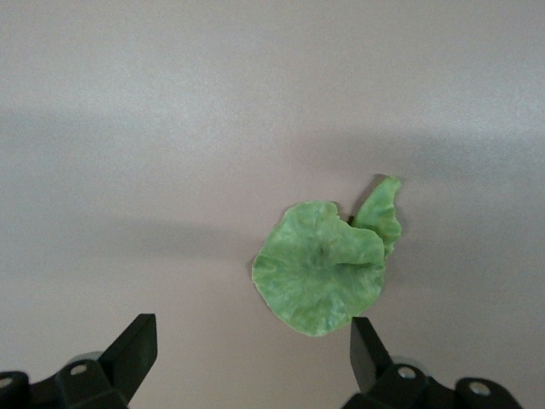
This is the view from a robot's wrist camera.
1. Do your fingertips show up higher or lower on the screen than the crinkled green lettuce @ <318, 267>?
lower
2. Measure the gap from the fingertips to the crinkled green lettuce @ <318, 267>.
123 millimeters
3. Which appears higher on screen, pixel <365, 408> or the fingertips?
the fingertips
